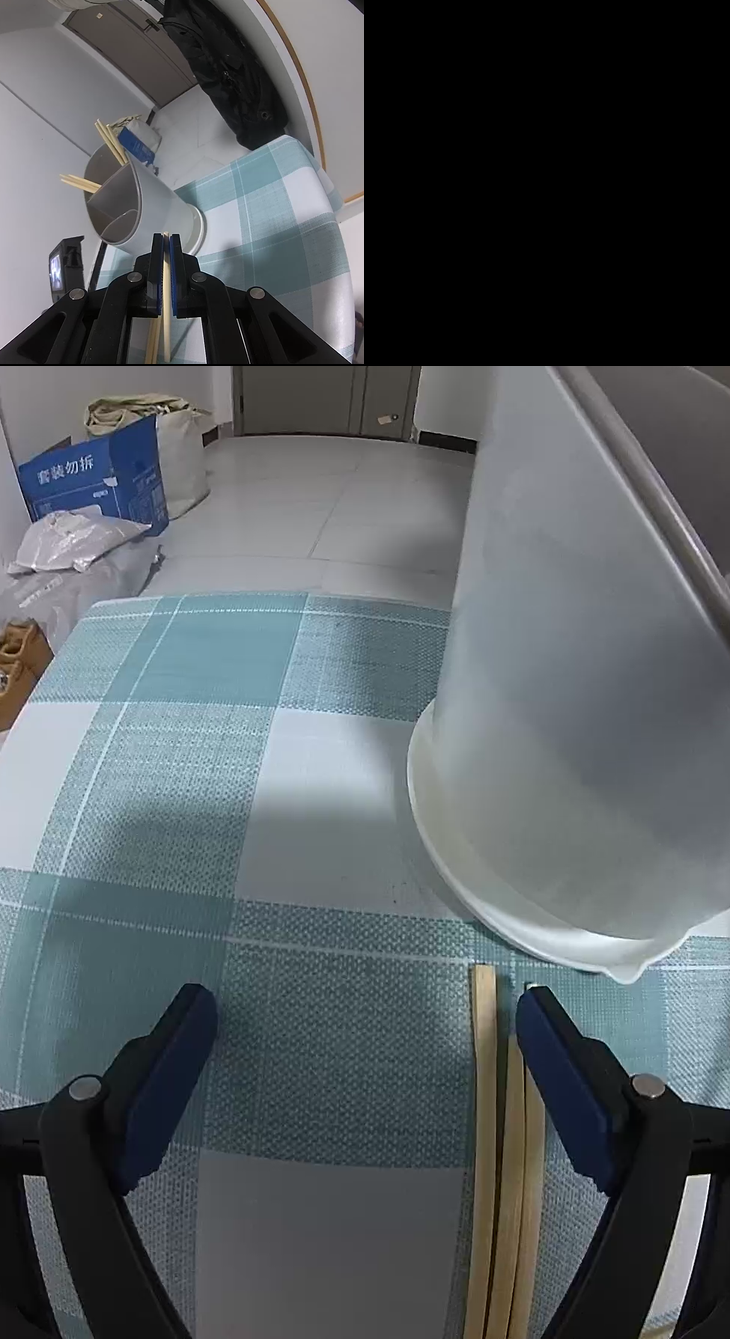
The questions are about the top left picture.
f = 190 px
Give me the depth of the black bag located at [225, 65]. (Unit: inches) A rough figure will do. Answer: 12 in.
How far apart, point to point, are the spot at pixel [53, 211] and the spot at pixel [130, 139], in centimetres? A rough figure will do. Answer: 80 cm.
